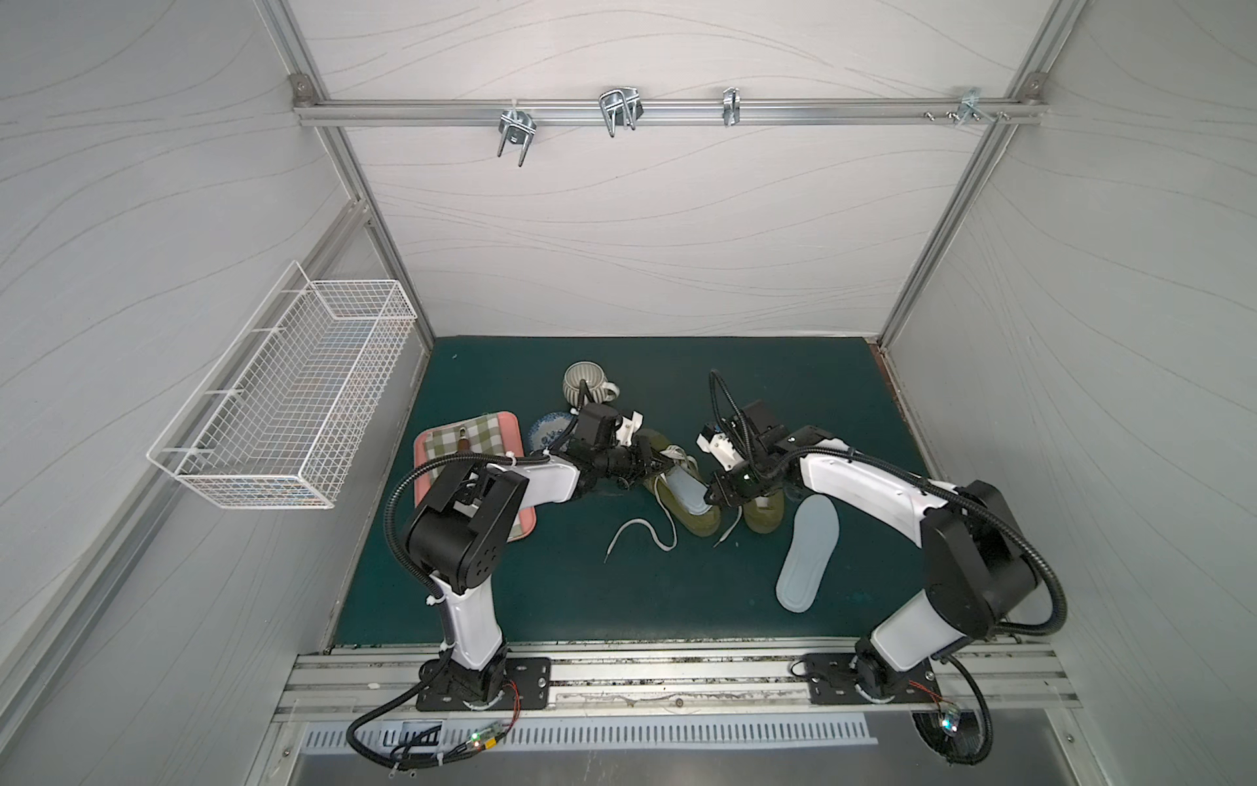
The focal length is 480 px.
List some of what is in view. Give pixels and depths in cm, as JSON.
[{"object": "pink plastic tray", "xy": [510, 425], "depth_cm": 106.3}, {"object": "green white checkered cloth", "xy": [485, 435], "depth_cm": 103.7}]
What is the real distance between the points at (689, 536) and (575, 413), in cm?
33.5
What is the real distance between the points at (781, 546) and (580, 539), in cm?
37.5
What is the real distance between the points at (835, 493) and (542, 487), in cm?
37.2
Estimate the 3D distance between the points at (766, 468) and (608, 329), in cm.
67.9
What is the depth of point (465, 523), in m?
0.51
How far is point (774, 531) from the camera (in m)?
0.90
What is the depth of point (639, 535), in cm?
90.9
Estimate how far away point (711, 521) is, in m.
0.87
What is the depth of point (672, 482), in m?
0.92
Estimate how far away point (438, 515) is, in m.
0.52
